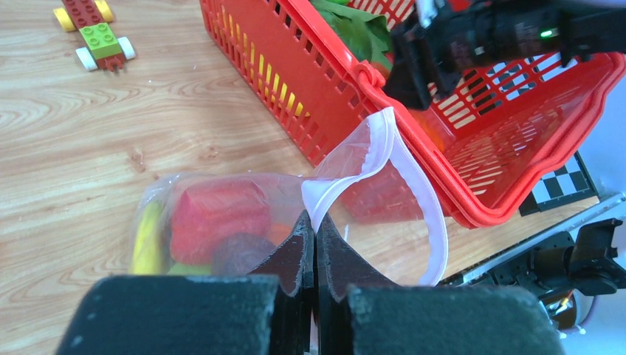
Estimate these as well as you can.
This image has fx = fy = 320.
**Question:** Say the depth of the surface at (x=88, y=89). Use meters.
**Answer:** 0.405

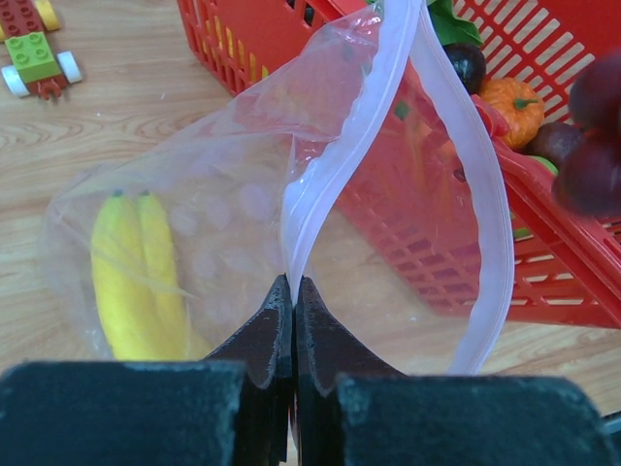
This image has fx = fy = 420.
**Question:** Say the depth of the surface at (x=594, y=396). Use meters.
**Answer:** 0.428

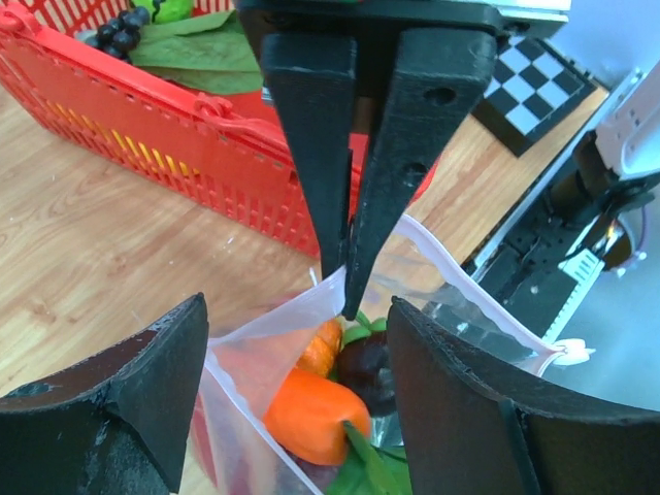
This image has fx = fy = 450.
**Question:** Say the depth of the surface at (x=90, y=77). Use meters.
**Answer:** 0.327

